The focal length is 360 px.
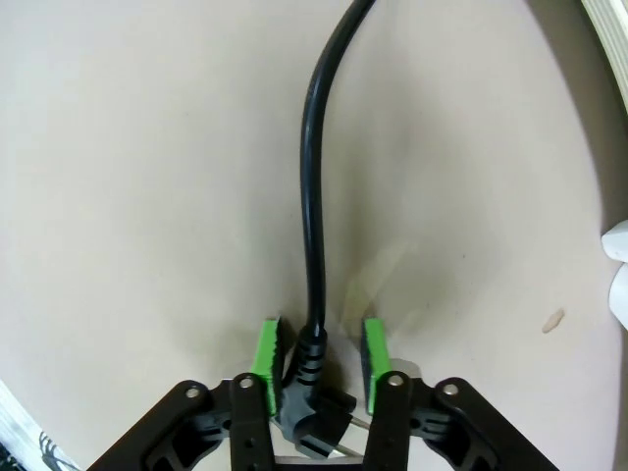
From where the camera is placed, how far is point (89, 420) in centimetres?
18.6

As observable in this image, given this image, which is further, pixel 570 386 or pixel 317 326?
pixel 570 386

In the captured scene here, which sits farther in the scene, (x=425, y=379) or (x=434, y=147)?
(x=425, y=379)

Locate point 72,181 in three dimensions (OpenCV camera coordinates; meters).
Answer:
(-0.114, -0.029, 0.139)

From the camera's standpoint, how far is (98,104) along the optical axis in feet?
0.42

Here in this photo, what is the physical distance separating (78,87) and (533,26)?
205 millimetres

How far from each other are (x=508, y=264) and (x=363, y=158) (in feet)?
0.27

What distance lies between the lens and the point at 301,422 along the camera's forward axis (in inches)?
5.52

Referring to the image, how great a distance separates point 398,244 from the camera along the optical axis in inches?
5.73

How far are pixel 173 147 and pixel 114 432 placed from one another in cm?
19.0

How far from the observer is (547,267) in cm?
14.7

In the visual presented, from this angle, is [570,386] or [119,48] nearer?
[119,48]

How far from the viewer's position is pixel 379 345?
4.81 inches

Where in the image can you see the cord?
(312, 196)

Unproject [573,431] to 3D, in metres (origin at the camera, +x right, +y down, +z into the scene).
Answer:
(0.193, 0.140, 0.187)

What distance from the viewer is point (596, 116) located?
123mm

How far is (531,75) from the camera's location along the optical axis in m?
0.12

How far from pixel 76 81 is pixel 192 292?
0.11m
